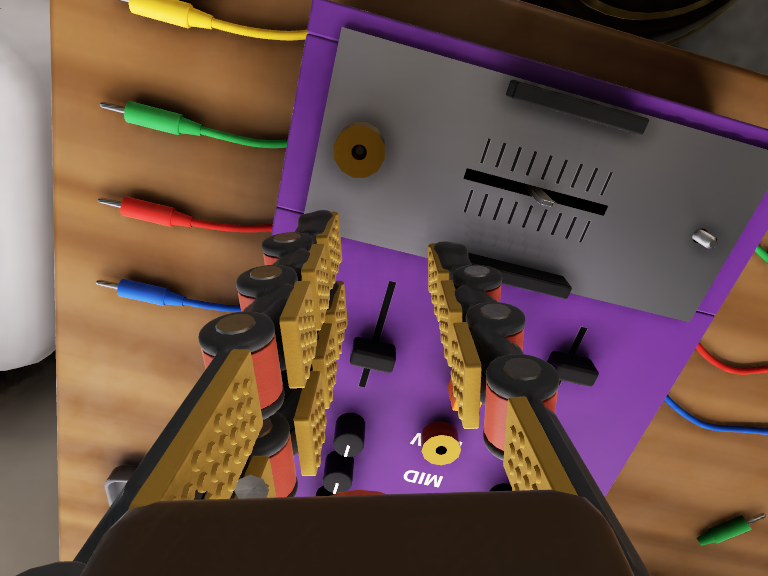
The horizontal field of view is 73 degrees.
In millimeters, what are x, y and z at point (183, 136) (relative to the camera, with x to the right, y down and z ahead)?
(-104, -78, 269)

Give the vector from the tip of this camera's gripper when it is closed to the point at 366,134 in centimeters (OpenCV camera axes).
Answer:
(-0.7, -5.6, 1.6)

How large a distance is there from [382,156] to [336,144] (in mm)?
17

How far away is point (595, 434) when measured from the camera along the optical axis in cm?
26.3

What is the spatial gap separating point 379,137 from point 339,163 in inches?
0.68

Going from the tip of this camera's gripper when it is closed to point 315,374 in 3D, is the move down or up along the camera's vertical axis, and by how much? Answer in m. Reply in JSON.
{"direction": "down", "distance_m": 0.021}

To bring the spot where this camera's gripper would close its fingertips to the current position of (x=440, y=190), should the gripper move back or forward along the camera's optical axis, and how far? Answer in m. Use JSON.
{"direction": "forward", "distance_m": 0.038}

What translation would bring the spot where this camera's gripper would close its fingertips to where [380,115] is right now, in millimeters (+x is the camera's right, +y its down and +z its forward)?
(-2, -66, 26)

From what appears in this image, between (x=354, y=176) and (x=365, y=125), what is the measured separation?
0.73 inches

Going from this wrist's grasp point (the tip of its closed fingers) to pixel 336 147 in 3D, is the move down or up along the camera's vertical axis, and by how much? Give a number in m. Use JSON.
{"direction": "up", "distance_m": 0.052}

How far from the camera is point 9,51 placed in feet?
1.44

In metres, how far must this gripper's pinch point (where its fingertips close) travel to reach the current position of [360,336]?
0.07

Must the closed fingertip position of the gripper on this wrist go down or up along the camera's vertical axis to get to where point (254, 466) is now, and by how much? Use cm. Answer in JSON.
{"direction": "down", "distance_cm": 3.5}

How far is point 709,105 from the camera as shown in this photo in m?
0.26

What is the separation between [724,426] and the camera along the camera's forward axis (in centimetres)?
34.5

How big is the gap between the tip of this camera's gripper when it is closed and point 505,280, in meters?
0.06

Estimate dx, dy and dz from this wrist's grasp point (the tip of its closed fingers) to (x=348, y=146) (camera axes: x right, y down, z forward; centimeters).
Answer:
(-1.3, -5.2, 1.8)

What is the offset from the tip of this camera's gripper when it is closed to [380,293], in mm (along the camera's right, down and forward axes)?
(-2, 1, 60)

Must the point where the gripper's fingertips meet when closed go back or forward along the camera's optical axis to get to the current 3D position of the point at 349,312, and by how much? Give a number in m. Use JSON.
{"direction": "forward", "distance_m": 0.064}

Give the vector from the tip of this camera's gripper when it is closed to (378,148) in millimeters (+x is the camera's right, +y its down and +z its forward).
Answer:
(-3, -52, 18)
